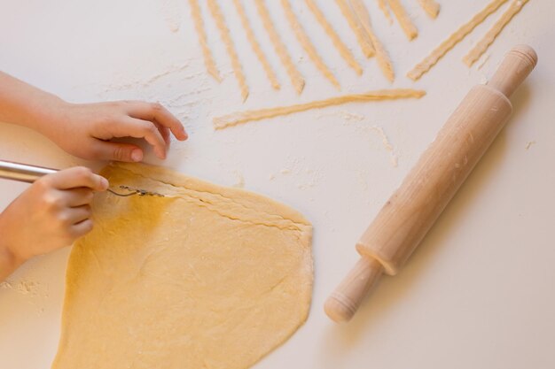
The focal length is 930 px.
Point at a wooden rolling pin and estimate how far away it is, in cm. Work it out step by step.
Position in the image: (431, 183)
Endpoints: (332, 319), (529, 48)
Size in pixels = √((529 - 332)² + (319 - 48)²) = 335 px
Physical size ≈ 33.3 cm
Depth = focal length · physical size / size in pixels = 930 · 33.3 / 335 = 92.4 cm
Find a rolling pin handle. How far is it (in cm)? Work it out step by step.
Position in the image: (353, 289)
Endpoints: (331, 319), (376, 260)
Size in pixels = √((376 - 331)² + (319 - 260)²) = 74 px
Physical size ≈ 7.2 cm
Depth = focal length · physical size / size in pixels = 930 · 7.2 / 74 = 90.5 cm
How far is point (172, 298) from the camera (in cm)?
95.2
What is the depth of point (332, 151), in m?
1.00
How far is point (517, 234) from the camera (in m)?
0.93
